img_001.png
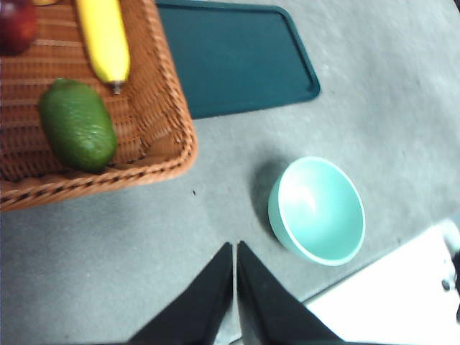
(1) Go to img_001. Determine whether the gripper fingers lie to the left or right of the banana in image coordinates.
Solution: Right
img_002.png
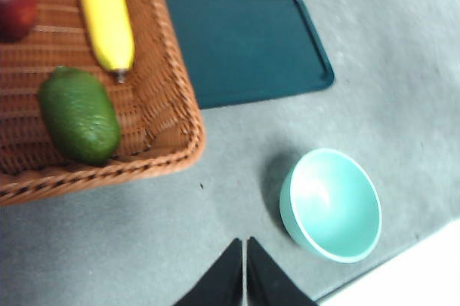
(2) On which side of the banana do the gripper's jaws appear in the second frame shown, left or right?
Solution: Right
